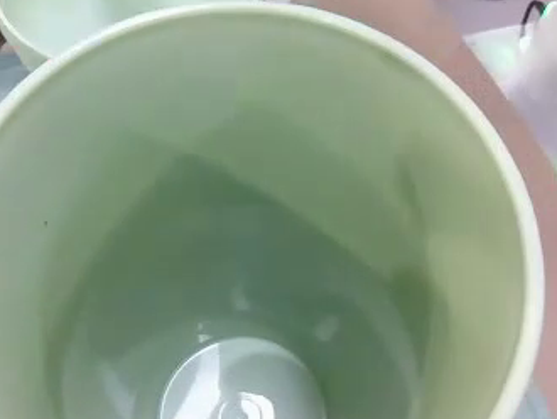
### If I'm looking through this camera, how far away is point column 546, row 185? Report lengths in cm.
About 39.7 centimeters from the camera.

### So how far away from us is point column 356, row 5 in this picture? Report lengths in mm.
474 millimeters or so.

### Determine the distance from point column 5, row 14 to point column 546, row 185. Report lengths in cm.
Around 34.9 centimeters, point to point.

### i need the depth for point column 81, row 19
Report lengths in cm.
Estimated at 26.4 centimeters.

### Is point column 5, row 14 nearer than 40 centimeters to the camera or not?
Yes.

